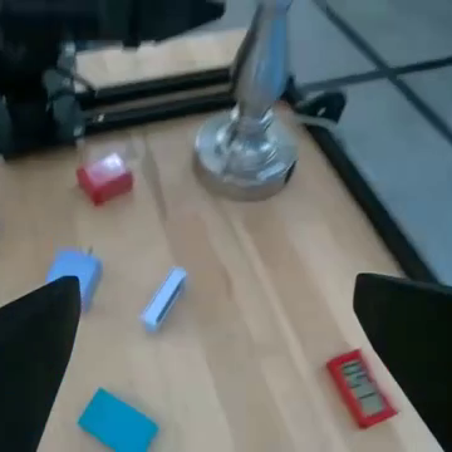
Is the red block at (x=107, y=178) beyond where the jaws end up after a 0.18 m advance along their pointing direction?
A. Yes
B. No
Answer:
A.
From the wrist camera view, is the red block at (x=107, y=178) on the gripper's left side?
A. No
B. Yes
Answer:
B.
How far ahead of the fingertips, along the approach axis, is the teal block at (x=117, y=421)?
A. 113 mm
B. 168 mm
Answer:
B.
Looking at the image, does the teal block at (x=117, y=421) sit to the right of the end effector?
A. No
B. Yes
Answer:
A.
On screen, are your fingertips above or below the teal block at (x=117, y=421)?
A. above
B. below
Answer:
A.
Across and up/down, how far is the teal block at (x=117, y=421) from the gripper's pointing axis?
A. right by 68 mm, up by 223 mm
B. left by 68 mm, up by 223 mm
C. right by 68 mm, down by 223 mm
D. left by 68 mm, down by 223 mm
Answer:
D.
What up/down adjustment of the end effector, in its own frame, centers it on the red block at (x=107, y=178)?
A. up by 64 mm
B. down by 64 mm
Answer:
B.
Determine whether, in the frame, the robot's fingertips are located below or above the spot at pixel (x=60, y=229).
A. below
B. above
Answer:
A.
